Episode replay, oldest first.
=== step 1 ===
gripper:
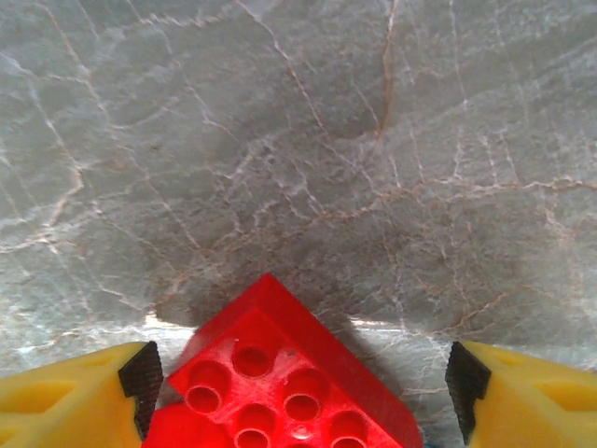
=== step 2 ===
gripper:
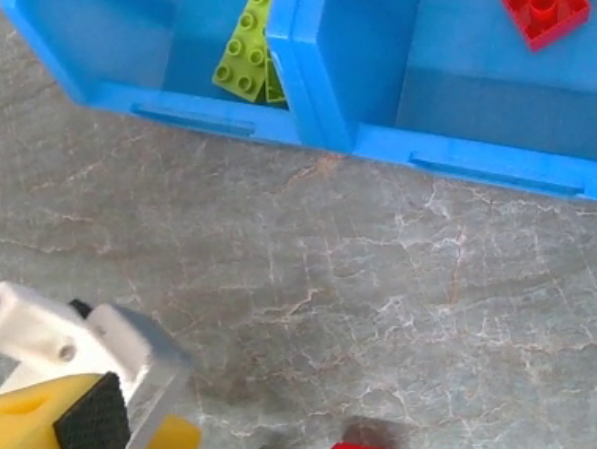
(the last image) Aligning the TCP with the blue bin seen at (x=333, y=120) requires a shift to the left.
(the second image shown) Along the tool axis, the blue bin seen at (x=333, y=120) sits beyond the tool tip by one hundred seventy-nine millimetres.
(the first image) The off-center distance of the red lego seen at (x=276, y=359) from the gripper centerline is six millimetres to the left.
